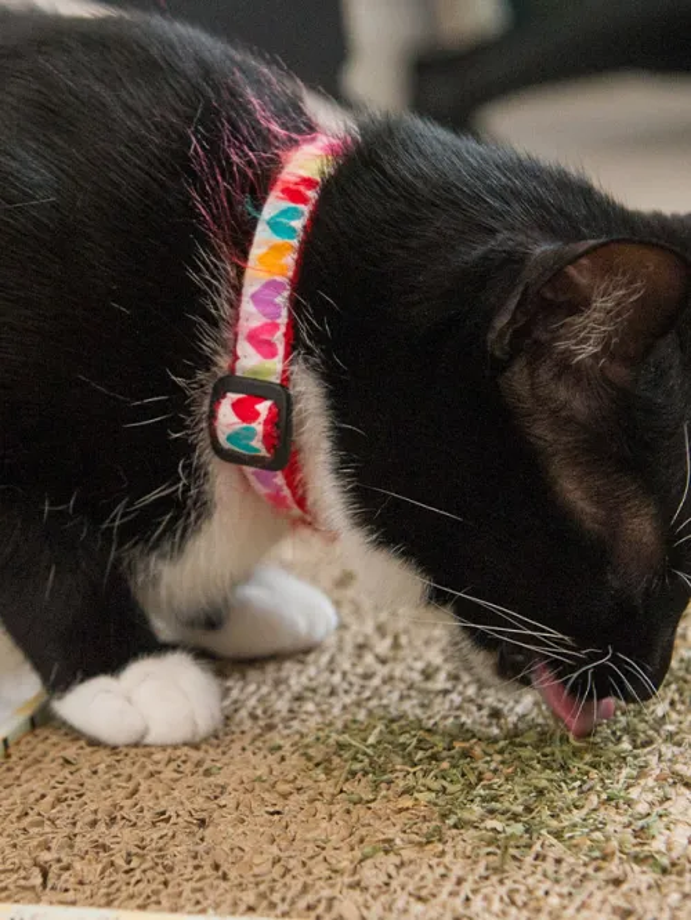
> What's the distance from my viewpoint to the cat collar @ [271, 337]?
It's 360mm away.
> Give me the depth of the black plastic buckle @ [281, 423].
It's roughly 358mm from the lens.
> How far off is the cat collar @ [271, 337] from the collar buckle @ [250, 423]?
roughly 18mm
> Work out how far the spot at [576, 575] is from the camera's viewpoint.
About 342mm.
> How far away from the viewer does the collar buckle @ [250, 423] sit?
359mm.
